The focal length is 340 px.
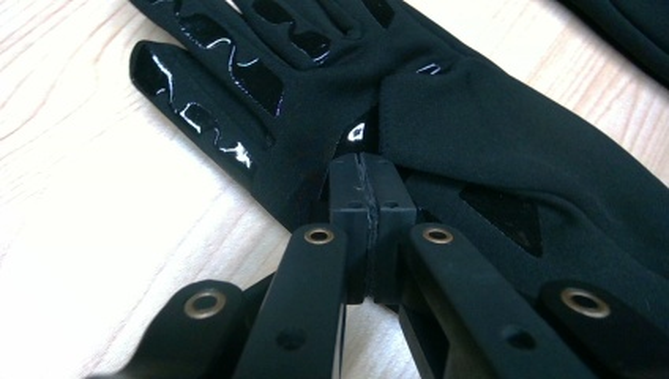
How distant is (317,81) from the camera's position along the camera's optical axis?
0.370ft

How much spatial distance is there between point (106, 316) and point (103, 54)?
0.293 feet

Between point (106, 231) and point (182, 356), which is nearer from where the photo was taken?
point (182, 356)

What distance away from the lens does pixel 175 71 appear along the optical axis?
4.12 inches

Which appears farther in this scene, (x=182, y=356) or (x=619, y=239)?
(x=619, y=239)

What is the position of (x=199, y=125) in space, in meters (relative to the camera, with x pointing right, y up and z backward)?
(-0.041, 0.019, -0.103)

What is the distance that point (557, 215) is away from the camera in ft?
0.35

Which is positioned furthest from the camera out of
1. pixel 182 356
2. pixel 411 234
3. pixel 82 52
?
pixel 82 52

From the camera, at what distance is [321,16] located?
12.8 centimetres

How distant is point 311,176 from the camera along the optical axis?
10.2 centimetres

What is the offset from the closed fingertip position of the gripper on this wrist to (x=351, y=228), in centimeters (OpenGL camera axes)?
(-0.6, -0.7, 3.0)

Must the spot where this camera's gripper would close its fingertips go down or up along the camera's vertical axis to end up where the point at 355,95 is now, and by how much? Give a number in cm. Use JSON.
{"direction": "up", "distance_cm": 3.4}

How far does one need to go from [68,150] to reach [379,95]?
0.10m

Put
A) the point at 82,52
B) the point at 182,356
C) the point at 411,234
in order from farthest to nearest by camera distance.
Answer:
the point at 82,52 → the point at 411,234 → the point at 182,356

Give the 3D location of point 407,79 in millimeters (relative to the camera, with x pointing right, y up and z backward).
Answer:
(26, 39, -120)

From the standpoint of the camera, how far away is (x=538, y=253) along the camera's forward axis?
0.340 ft

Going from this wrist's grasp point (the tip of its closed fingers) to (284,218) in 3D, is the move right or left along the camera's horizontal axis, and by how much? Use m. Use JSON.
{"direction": "left", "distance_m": 0.024}

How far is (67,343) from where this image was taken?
0.09m

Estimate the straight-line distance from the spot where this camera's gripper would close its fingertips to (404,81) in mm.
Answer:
43

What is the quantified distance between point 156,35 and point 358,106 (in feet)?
0.24

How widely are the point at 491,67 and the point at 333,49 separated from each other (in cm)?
6.0

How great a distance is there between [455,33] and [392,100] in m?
0.05

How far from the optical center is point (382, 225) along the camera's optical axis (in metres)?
0.08

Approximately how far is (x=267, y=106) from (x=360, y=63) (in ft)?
0.12

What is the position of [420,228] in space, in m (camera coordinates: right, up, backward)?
(0.020, -0.009, -0.079)

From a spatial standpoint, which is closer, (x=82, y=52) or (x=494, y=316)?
(x=494, y=316)

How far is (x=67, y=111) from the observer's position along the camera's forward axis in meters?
0.11
